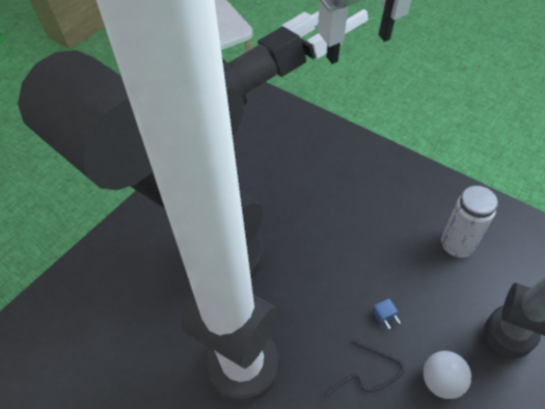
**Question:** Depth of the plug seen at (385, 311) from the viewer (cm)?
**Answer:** About 78.7 cm.

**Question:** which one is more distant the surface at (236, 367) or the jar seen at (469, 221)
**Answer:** The jar seen at (469, 221).

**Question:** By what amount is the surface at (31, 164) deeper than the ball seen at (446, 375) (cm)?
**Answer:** About 149.0 cm.

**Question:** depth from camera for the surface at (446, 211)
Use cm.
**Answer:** About 92.4 cm.

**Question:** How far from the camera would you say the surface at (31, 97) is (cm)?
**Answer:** About 47.4 cm.

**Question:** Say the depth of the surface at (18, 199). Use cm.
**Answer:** About 205.9 cm.

